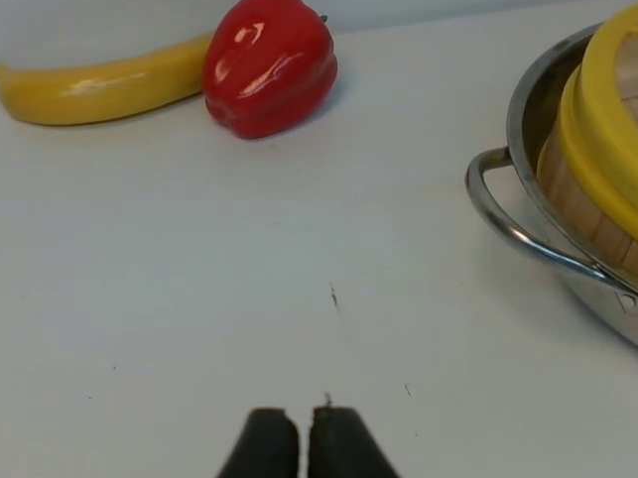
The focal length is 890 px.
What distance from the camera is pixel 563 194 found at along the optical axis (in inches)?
17.20

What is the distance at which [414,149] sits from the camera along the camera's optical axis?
0.56 meters

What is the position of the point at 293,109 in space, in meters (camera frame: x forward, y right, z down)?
(0.552, -0.016, -0.080)

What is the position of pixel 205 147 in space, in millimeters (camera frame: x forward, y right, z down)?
(557, -71, -57)

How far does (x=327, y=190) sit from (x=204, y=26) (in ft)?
0.60

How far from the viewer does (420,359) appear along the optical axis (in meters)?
0.43

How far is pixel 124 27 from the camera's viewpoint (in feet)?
2.02

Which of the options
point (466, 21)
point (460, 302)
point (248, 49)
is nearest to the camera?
point (460, 302)

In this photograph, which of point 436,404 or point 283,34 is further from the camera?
point 283,34

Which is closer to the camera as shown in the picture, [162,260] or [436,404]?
[436,404]

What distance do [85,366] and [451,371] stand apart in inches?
6.94

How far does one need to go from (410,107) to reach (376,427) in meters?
0.26

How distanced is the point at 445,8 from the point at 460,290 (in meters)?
0.29

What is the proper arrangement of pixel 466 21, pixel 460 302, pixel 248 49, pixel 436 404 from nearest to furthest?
pixel 436 404 → pixel 460 302 → pixel 248 49 → pixel 466 21

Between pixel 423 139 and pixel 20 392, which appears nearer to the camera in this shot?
pixel 20 392

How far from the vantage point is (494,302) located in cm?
46.2

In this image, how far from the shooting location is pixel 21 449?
1.295 feet

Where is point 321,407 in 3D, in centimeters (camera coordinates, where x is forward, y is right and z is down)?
(41.2, 0.1, 7.8)

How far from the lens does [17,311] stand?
0.46 meters

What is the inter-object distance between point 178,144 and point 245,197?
70mm

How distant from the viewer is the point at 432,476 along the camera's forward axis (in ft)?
1.27

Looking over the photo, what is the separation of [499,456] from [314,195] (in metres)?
0.20

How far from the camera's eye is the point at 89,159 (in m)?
0.55
